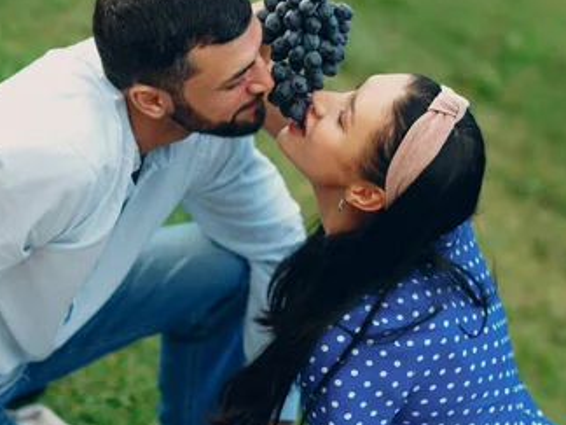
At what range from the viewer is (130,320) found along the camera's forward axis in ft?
12.0

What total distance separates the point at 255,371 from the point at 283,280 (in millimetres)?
260

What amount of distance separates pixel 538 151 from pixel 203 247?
16.0 feet

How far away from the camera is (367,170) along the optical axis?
2.92m

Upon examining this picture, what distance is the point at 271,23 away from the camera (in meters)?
3.02

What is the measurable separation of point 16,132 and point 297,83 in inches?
27.2

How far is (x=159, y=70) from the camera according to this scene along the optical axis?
2988 millimetres

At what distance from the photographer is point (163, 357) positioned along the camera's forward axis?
3.94 metres

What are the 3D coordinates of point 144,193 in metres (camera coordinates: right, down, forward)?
(-0.38, -0.05, 3.31)

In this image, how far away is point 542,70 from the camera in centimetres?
916

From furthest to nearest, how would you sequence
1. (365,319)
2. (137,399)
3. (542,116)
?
(542,116)
(137,399)
(365,319)

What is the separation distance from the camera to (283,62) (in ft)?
9.94

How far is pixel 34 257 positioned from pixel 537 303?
3893 mm

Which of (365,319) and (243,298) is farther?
(243,298)

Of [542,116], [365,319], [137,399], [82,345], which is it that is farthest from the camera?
[542,116]

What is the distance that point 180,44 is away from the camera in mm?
2967

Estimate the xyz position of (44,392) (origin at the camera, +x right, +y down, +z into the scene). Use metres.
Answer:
(-0.82, 0.62, 4.15)

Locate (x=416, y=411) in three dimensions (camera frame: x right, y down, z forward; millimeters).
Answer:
(336, 500, 2988)

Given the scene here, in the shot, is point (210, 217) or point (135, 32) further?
point (210, 217)

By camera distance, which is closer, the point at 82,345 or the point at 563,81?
the point at 82,345

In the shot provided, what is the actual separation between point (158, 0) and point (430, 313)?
1021 millimetres

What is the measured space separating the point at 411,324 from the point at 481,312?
10.4 inches

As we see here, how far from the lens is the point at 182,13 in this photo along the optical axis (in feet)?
9.65
